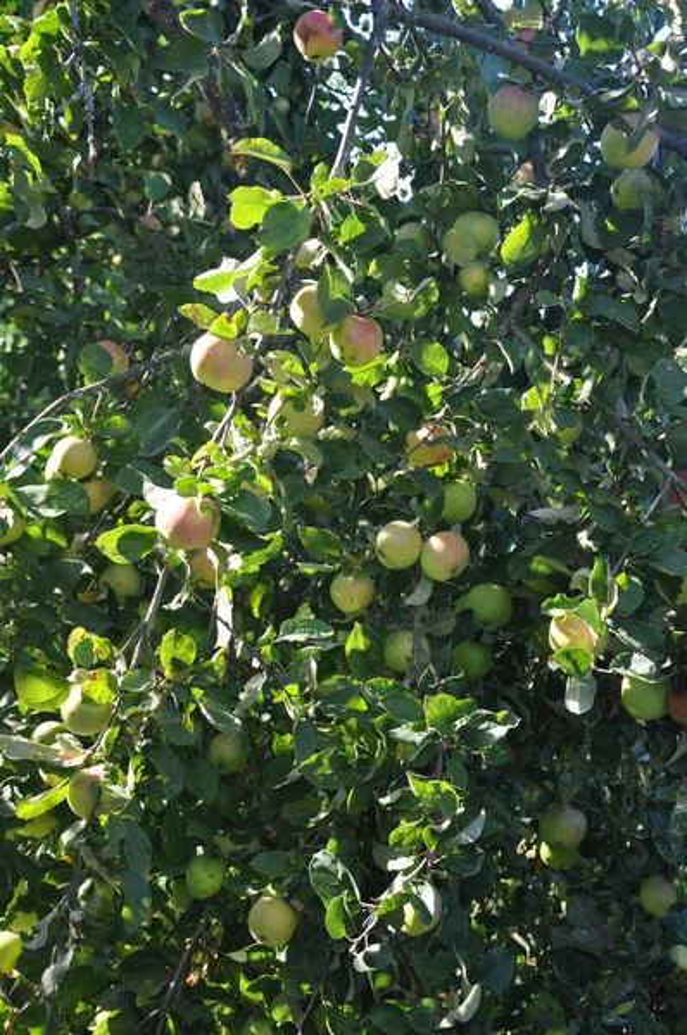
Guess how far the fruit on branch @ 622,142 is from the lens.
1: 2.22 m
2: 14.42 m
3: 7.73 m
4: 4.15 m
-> 1: 2.22 m
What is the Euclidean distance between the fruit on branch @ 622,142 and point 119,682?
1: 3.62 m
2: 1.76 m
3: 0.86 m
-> 3: 0.86 m
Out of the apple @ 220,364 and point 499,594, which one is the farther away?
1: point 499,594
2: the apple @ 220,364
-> 1: point 499,594
